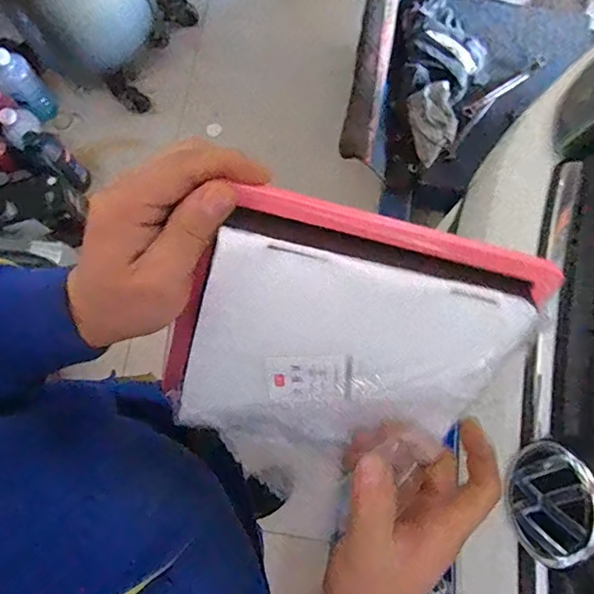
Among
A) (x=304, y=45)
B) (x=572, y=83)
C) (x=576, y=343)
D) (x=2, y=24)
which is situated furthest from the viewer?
(x=304, y=45)

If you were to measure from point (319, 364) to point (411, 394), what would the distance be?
5.8cm

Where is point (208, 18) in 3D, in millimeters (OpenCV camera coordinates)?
(-293, -922, 1752)

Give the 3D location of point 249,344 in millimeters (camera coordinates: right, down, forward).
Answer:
(-27, 26, 297)

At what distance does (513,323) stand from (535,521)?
14.31 inches

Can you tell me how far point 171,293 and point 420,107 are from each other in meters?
1.128

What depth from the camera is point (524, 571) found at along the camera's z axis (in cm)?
57.6

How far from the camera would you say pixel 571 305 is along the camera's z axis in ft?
1.900

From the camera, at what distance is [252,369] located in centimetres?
31.0

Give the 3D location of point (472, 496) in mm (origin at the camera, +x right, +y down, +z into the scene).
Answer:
(101, 116, 307)

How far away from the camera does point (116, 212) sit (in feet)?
0.840

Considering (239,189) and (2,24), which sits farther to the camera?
(2,24)

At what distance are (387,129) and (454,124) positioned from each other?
16.1 centimetres

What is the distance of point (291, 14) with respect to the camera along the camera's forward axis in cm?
180.2

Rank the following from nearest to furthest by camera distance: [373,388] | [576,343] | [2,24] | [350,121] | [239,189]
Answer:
[239,189] → [373,388] → [576,343] → [350,121] → [2,24]

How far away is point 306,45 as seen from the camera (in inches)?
74.08

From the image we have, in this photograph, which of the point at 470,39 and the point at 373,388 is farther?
the point at 470,39

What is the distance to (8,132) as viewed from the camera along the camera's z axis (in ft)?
4.489

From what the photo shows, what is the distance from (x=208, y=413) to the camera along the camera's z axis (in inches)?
13.48

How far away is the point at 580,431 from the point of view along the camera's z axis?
53.9 cm

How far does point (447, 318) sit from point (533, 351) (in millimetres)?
379

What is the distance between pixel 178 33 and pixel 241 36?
0.331 m

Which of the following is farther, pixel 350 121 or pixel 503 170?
pixel 350 121
